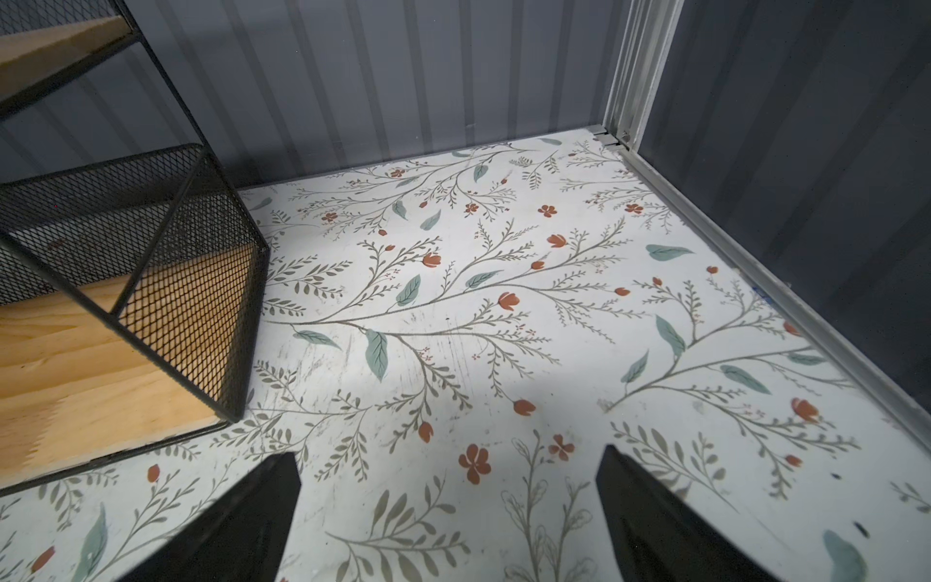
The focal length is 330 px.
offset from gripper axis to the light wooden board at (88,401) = left by 225 mm, then down by 62 mm
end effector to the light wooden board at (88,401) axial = 85 mm
